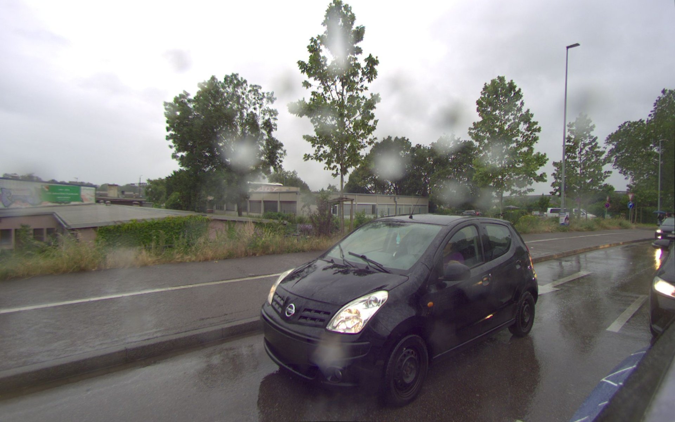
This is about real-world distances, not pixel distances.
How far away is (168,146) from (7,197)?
24.2 meters

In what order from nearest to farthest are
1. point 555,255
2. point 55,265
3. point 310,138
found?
1. point 55,265
2. point 555,255
3. point 310,138

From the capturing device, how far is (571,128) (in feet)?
91.7

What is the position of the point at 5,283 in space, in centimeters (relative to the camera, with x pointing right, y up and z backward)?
(-524, -117, -559)

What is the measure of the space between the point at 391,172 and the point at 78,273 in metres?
69.8

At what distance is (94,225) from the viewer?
641 inches

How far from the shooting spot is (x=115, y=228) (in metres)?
16.8

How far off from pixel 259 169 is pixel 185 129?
26.8 ft

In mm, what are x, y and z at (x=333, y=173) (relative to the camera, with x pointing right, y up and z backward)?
(12, 1217, -13224)

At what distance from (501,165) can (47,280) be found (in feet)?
70.7

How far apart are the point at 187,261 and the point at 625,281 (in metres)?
9.63

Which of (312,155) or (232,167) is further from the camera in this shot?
(232,167)

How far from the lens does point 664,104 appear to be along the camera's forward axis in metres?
46.3

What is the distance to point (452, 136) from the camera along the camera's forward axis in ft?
220

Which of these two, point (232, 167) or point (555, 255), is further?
point (232, 167)

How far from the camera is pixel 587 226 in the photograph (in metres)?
24.5

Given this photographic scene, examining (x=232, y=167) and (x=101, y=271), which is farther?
(x=232, y=167)

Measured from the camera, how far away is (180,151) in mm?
35548

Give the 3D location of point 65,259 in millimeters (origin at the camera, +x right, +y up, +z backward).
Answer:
(-5014, -942, -6548)

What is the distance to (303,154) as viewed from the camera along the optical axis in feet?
40.0

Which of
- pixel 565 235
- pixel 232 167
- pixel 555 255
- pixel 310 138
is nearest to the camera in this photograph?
pixel 555 255

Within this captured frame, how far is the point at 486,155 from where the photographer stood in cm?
2037

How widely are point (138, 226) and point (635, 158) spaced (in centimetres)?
5909
